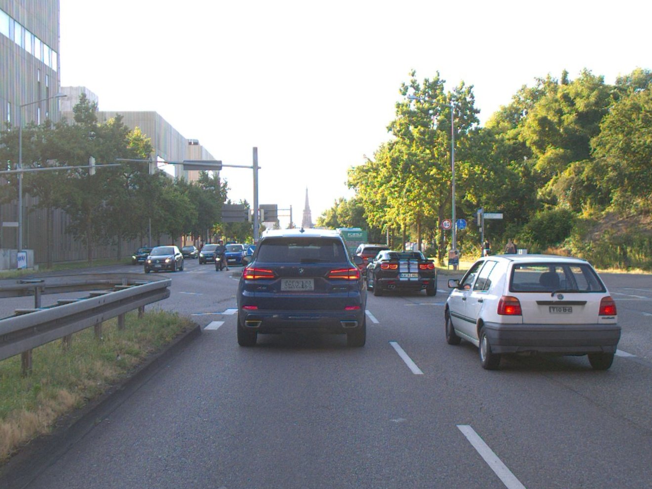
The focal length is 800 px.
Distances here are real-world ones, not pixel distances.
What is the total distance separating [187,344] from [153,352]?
1582mm

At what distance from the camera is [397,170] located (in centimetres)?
5286

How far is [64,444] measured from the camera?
596 centimetres

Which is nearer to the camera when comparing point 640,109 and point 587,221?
point 640,109

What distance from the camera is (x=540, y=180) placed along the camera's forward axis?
72.5 metres

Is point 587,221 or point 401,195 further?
point 401,195

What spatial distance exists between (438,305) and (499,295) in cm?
1067

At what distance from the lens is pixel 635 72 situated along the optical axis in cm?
6593

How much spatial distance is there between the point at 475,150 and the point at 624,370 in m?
41.7

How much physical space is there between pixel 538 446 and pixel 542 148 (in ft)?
200

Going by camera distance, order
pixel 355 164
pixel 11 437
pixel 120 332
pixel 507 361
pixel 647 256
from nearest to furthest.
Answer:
pixel 11 437 < pixel 507 361 < pixel 120 332 < pixel 647 256 < pixel 355 164

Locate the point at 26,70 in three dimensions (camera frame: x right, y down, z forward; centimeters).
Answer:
(-2563, -1425, 6827)

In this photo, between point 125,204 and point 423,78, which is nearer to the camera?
point 423,78

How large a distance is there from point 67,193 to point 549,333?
167 feet

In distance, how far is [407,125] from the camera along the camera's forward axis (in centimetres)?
5210

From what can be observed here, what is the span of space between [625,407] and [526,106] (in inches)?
2726

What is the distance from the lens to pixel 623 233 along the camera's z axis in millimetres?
48156

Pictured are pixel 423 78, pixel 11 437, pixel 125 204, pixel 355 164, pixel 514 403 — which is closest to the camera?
pixel 11 437

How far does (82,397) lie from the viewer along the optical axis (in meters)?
7.31

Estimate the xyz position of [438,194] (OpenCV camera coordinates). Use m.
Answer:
(7.44, -3.19, 53.12)

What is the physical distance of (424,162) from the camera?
5109cm

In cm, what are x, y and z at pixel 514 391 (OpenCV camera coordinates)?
(207, 154, 882)

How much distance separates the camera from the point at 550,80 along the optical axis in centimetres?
7401
